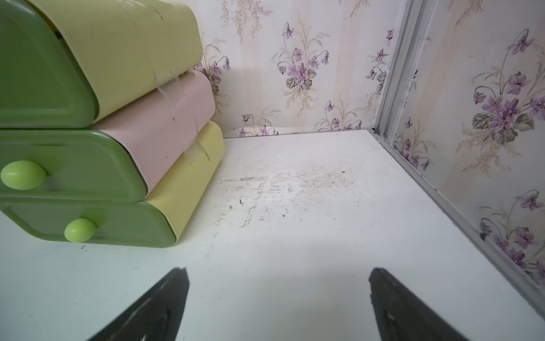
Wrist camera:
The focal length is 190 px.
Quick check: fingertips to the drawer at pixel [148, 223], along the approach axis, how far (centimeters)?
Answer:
Around 9.9 cm to go.
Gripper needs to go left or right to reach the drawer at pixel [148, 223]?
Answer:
Left, I think.
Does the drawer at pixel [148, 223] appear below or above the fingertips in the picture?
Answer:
The drawer at pixel [148, 223] appears above the fingertips in the picture.
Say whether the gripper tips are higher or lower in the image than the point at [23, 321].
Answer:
The gripper tips are higher in the image.
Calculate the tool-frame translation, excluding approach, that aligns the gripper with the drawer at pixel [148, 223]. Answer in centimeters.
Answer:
You'd move 13.9 cm to the left and 5.5 cm down.
